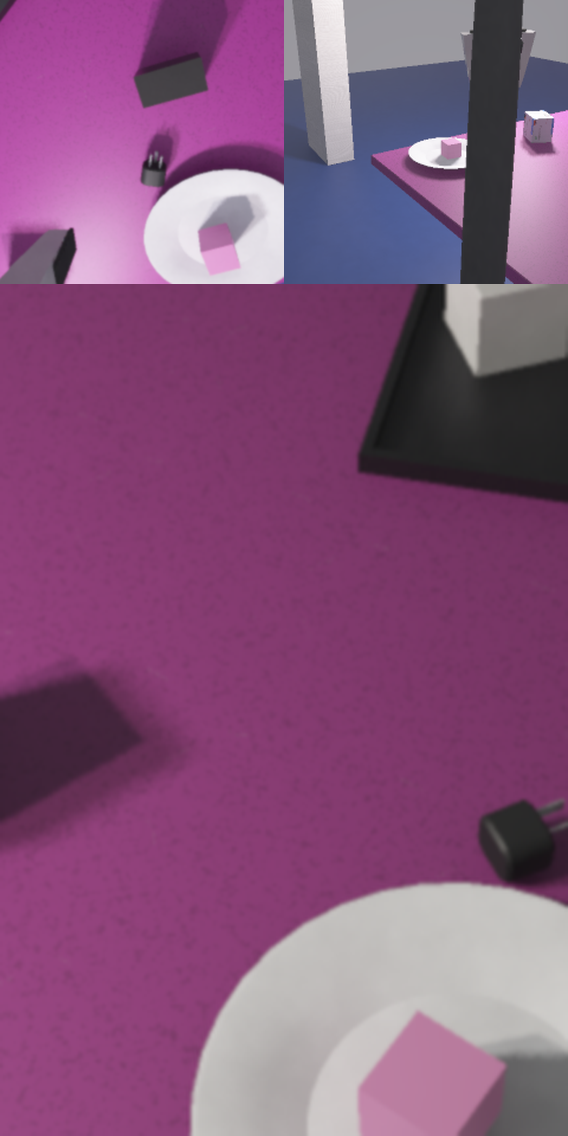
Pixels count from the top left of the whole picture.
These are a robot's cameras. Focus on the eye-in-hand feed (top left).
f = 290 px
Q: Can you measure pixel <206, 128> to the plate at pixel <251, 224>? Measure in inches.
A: 6.2 inches.
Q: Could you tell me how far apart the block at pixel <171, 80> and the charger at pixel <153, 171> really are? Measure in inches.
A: 4.6 inches.
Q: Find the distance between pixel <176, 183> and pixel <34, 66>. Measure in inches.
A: 8.9 inches.
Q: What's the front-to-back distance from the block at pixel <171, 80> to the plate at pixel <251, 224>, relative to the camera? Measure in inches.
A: 4.4 inches.
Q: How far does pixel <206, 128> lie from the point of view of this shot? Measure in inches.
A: 13.9 inches.
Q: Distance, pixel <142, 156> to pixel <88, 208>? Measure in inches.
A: 4.5 inches.
